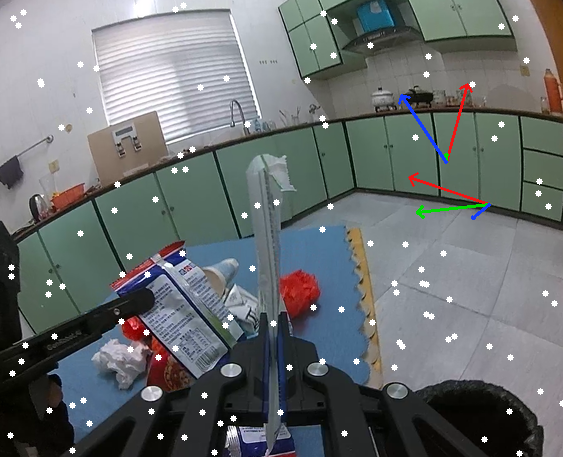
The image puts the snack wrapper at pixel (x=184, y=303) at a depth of 204 millimeters.
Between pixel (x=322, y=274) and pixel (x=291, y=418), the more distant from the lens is pixel (x=322, y=274).
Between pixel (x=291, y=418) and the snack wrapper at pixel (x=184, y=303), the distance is 166 millimeters.
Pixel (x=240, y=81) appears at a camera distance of 2239 millimeters.
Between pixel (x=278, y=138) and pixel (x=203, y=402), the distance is 2028 millimeters.
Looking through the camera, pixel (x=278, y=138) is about 1938 millimeters away.
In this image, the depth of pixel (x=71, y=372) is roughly 266 millimeters.
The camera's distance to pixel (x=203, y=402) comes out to 59 millimeters.
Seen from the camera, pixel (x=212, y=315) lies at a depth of 214 millimeters.
